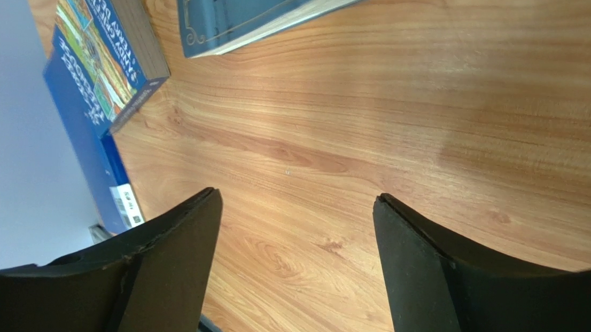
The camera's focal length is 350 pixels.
Question: How far does the camera sit from the point at column 326, row 156, in inches?
Answer: Approx. 8.4 inches.

Question: How far does the camera sit from the point at column 181, row 329, in inches?
Answer: Approx. 4.2 inches.

Question: How far does the camera sit from the point at column 328, row 184, in inches?
Answer: Approx. 8.6 inches.

Question: How far does the camera sit from the point at column 270, row 202, in inches?
Answer: Approx. 10.6 inches.

